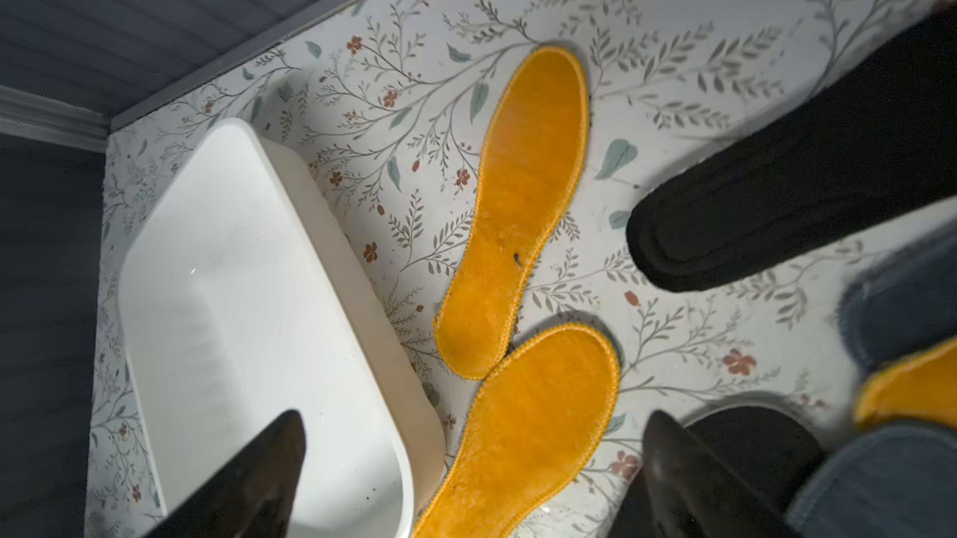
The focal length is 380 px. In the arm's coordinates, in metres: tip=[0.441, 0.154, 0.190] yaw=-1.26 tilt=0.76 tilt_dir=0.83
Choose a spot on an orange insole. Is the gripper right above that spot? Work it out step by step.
Orange insole: at (537, 133)
Where the gripper would land: (594, 345)
Gap right in the image: about -0.034 m
Gap up in the image: about 0.140 m
Image right, in the arm's axes = (cos(yaw), sin(yaw)) = (cos(-1.26), sin(-1.26)) = (0.306, -0.952)
Image up, in the arm's axes = (-sin(yaw), cos(yaw)) = (0.952, 0.306)
Move = gap right * image right + gap up * image up = -0.034 * (0.306, -0.952) + 0.140 * (0.952, 0.306) = (0.123, 0.075) m
Target = tip + move = (0.441, 0.154) + (0.123, 0.075) = (0.564, 0.229) m
Length of the move = sqrt(0.123^2 + 0.075^2) = 0.144 m
Lined up (within 0.02 m)? 0.144 >= 0.02, so no
